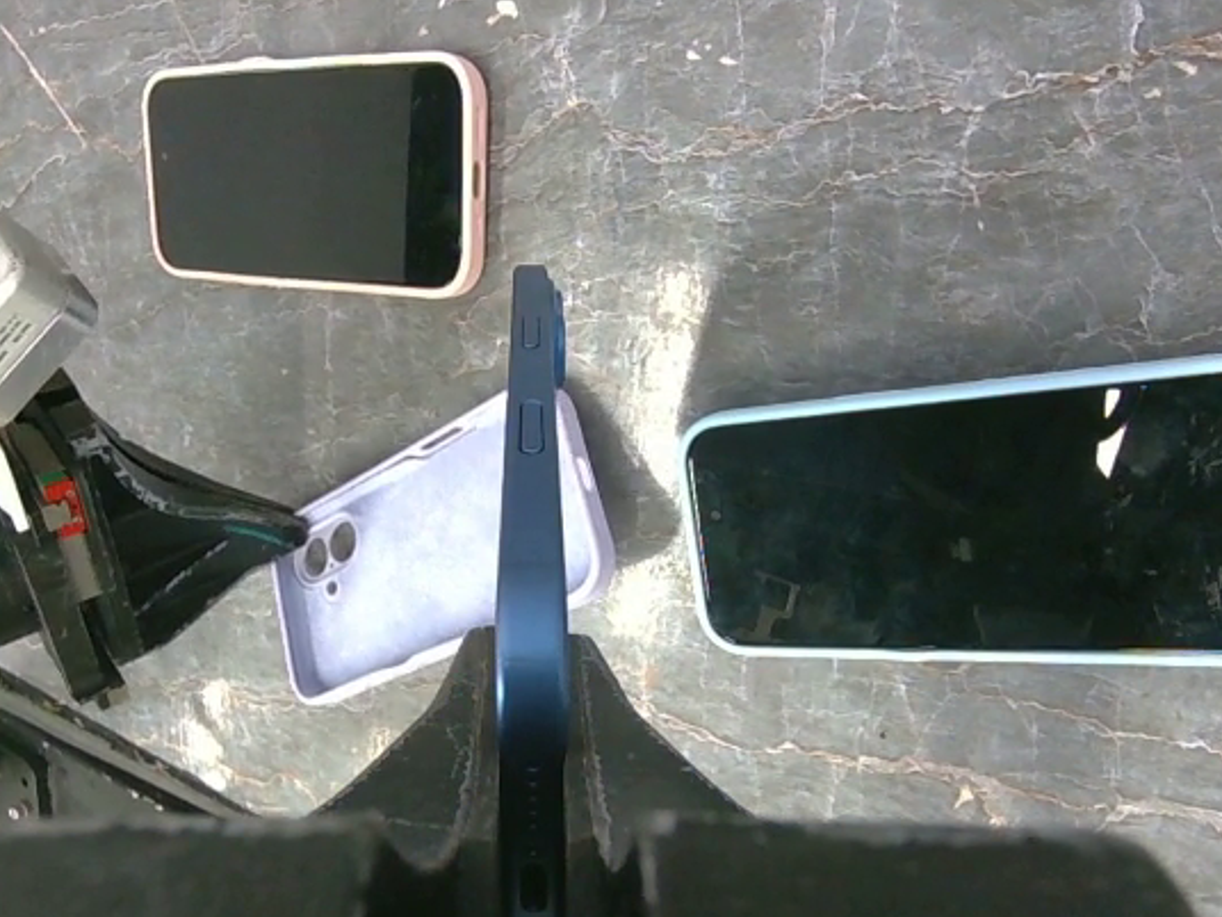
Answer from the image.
- the phone @ (329, 174) width across: 7.6 centimeters
- the lilac case @ (379, 601) camera distance: 35.7 centimeters
- the lilac case @ (379, 601) distance from the phone @ (329, 174): 15.9 centimeters
